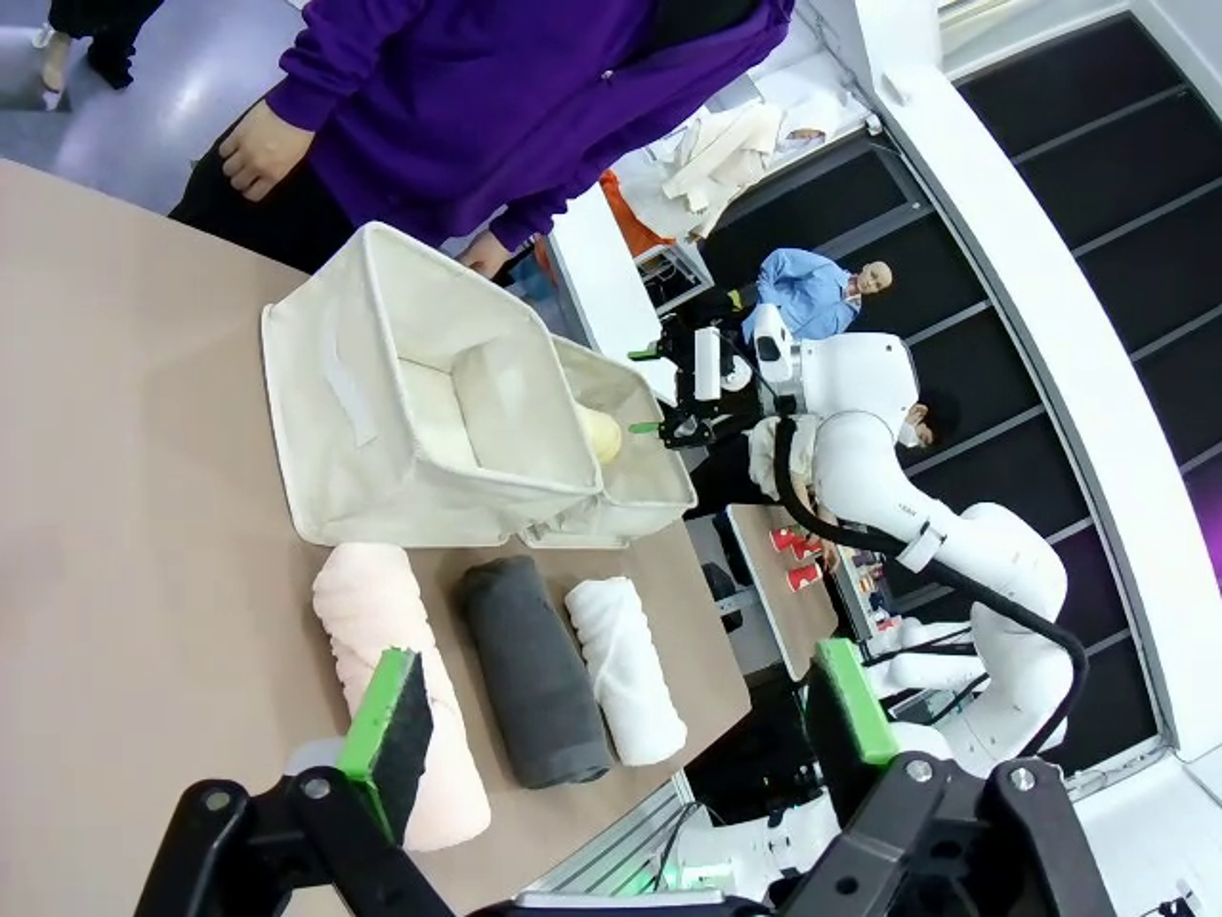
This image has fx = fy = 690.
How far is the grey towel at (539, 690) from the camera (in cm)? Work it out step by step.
Real size ≈ 19.9 cm
Edges: (496, 562), (570, 781)
Size in pixels = sqrt((570 - 496)^2 + (781 - 562)^2) = 231 px
Depth = focal length * real size / size in pixels = 690 * 19.9 / 231 = 59.4 cm
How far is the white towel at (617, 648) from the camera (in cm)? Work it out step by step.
Real size ≈ 20.6 cm
Edges: (594, 582), (658, 760)
Size in pixels = sqrt((658 - 594)^2 + (760 - 582)^2) = 189 px
Depth = focal length * real size / size in pixels = 690 * 20.6 / 189 = 75.2 cm
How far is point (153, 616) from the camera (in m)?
0.345
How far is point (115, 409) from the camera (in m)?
0.372
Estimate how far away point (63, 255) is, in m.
0.360
